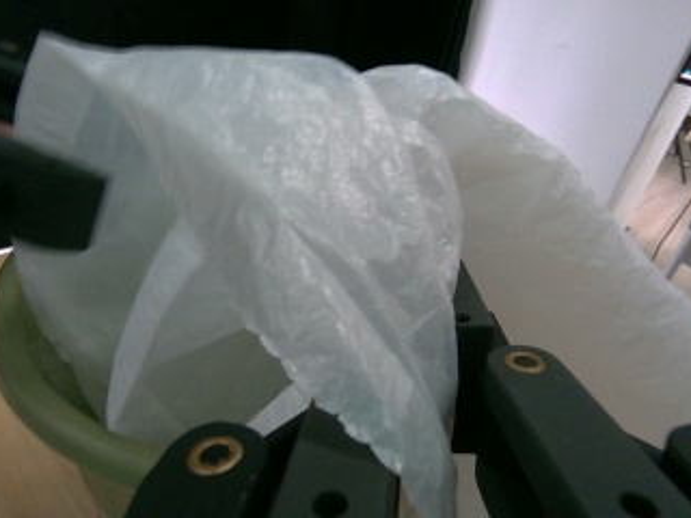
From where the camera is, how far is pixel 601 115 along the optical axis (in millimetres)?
1532

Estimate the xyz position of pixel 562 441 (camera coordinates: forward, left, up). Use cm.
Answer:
(5.3, -2.5, -2.1)

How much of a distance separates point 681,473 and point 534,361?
0.023 m

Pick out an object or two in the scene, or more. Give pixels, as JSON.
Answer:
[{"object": "bag", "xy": [275, 195]}]

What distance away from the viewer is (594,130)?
1.559 m

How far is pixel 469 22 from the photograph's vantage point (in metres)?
1.687

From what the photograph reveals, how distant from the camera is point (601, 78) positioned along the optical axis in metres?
1.493

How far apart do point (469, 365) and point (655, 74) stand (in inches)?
68.35

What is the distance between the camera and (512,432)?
2.35 inches

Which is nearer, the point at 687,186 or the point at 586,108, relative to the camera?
the point at 586,108

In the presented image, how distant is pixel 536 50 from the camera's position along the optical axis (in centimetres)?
158.5

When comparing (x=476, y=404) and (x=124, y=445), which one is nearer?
(x=476, y=404)

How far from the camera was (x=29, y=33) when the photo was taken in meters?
0.994

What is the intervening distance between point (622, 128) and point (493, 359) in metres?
1.759

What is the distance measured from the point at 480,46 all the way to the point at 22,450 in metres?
1.796

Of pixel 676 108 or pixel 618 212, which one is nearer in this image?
pixel 676 108

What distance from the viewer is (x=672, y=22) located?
1335 mm

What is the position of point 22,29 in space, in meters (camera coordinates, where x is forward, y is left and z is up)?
(0.984, 0.650, 0.465)
